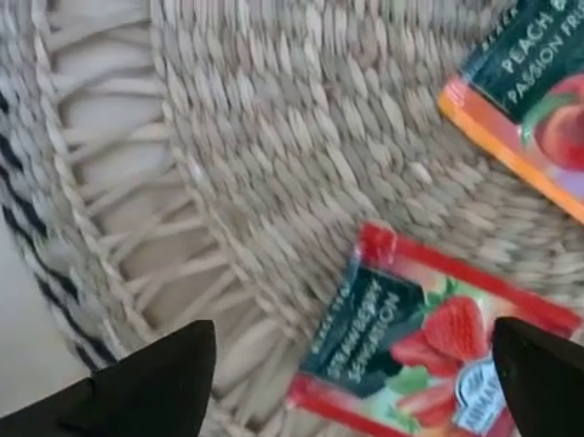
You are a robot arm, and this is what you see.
Q: Quick one: gripper-relative move to the strawberry sachet at (x=429, y=356), all three components in cm? A rough figure will do.
A: Right: 3 centimeters; down: 2 centimeters; forward: 3 centimeters.
